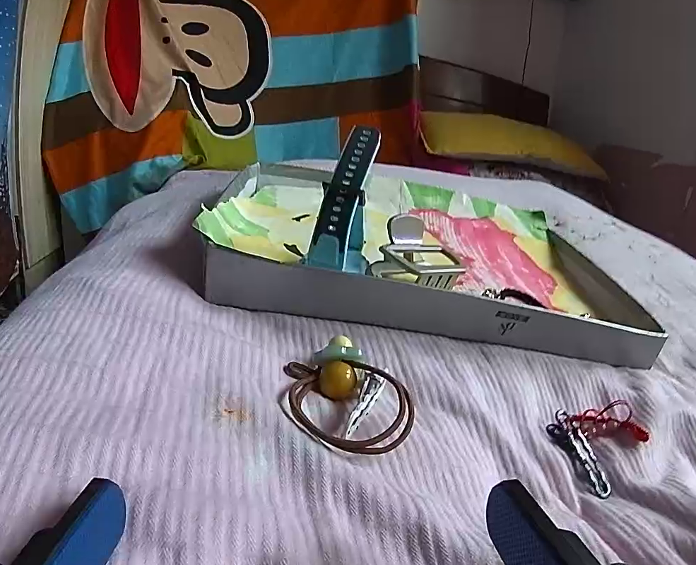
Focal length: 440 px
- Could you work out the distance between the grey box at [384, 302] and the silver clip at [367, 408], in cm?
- 7.1 cm.
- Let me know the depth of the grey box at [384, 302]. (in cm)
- 24.1 cm.
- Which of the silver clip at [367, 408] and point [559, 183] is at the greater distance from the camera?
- Point [559, 183].
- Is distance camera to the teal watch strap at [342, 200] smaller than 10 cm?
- No.
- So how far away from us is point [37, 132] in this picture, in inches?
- 40.7 in.
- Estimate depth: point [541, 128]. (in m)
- 1.410 m.
